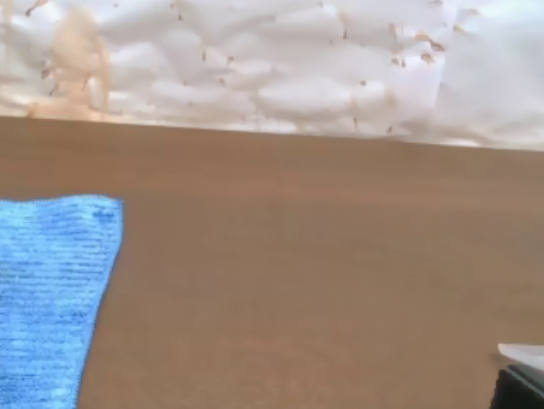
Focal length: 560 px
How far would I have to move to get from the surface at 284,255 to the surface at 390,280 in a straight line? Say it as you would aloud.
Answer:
eight centimetres
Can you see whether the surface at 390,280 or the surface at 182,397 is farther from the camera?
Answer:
the surface at 390,280
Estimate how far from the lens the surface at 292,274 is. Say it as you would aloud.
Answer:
forty-one centimetres
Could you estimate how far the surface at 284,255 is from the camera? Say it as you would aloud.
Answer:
forty-four centimetres
